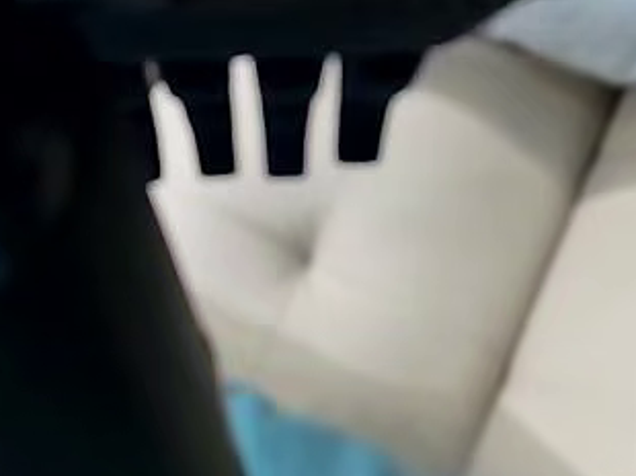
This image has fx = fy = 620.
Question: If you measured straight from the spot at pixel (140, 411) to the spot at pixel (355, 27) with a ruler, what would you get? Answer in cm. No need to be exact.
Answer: 5 centimeters.

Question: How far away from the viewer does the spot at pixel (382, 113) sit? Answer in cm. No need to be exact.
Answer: 17 centimeters.

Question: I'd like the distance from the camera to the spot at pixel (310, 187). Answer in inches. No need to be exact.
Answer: 18 inches.

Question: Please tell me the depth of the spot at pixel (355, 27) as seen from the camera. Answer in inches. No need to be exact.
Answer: 3 inches.

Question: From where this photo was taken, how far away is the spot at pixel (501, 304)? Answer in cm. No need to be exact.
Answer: 44 centimeters.

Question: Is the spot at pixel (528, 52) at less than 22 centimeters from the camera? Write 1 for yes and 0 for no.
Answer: 0

